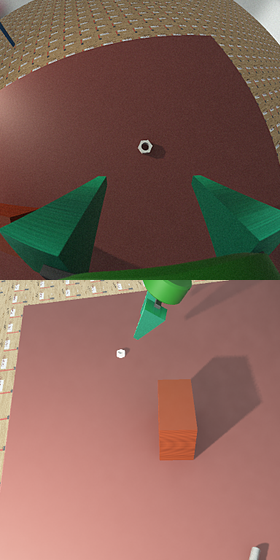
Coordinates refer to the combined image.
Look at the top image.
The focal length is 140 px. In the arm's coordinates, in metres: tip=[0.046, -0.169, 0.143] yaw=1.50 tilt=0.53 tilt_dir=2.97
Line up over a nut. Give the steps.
Nut: at (146, 143)
Spot straight below the gripper: (142, 178)
Offset right in the image ≈ 0.006 m
Offset up in the image ≈ 0.047 m
Image right, in the arm's axes = (cos(yaw), sin(yaw)) = (cos(1.50), sin(1.50)) = (0.071, 0.997)
Image up, in the arm's axes = (-sin(yaw), cos(yaw)) = (-0.997, 0.071)
Move = offset right × image right + offset up × image up = 0.006 × (0.071, 0.997) + 0.047 × (-0.997, 0.071) = (-0.046, 0.009) m
Goal = tip + move = (0.046, -0.169) + (-0.046, 0.009) = (0.000, -0.160) m
Distance to move = √((-0.046)² + 0.009²) = 0.047 m
Lined up before the move (within 0.02 m)? 0.047 ≥ 0.02, so no
